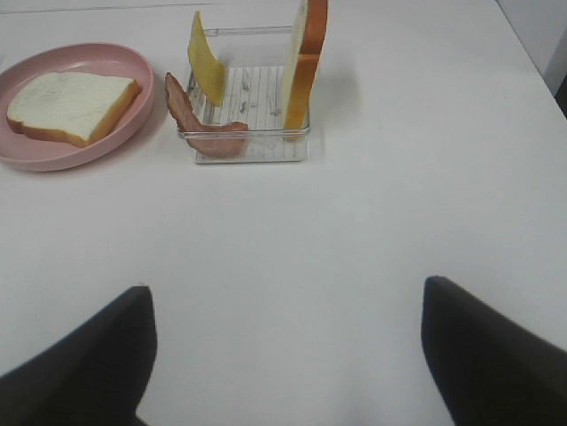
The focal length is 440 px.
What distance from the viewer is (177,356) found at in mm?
353

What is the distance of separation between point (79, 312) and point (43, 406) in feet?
1.132

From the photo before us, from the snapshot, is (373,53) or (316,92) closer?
(316,92)

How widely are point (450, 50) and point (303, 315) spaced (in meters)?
0.411

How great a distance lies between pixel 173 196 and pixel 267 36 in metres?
0.243

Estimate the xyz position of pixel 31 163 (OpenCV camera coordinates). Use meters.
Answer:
(-0.255, -0.050, 0.455)

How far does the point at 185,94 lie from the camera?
45.4 cm

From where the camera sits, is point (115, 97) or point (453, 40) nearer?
point (115, 97)

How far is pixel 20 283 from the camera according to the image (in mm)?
400

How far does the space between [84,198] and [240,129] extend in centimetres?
17.3

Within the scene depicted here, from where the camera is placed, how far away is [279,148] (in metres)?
0.464

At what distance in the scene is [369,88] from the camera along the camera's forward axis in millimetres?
536

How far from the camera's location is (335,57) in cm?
57.8

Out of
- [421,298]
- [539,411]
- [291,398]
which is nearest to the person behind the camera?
[539,411]

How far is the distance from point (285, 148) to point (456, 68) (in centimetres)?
25.4

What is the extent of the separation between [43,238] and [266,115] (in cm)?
26.4

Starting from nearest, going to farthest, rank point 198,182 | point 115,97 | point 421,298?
point 421,298
point 198,182
point 115,97

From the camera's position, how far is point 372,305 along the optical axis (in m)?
0.368

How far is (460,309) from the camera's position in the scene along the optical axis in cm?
10.0

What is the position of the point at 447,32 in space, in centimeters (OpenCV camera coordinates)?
(22.0, -24.3, 59.7)

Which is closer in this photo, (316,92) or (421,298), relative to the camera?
(421,298)

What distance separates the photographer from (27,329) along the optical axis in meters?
0.374

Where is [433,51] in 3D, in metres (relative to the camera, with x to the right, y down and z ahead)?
(0.195, -0.209, 0.574)
